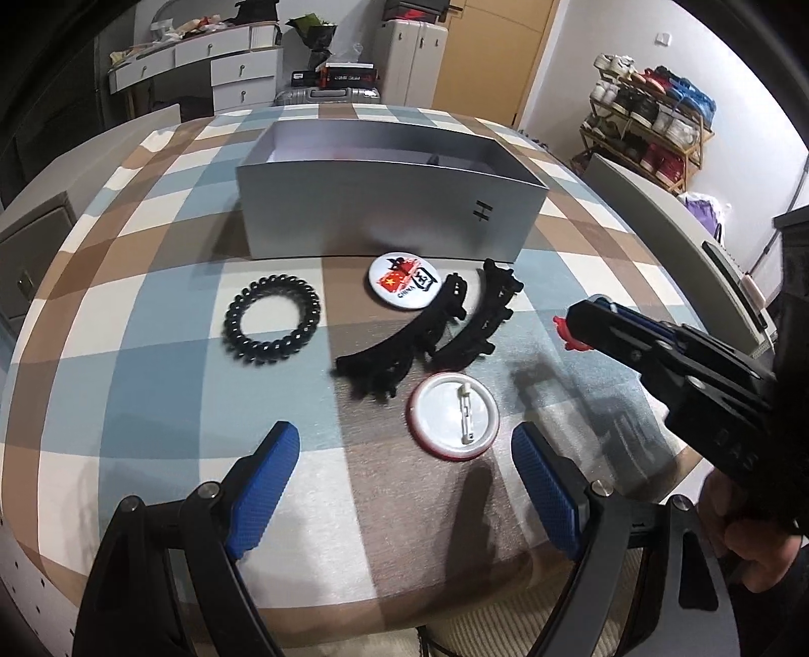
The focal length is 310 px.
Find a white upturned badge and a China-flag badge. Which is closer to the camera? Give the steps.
White upturned badge: pixel (454, 416), depth ≈ 13.3 cm
China-flag badge: pixel (403, 281), depth ≈ 17.1 cm
Comparison: 13.3 < 17.1
Answer: white upturned badge
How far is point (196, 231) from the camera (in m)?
0.182
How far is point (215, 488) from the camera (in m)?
0.067
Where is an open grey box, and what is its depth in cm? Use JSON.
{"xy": [385, 213], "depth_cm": 16.4}
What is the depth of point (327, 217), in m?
0.158
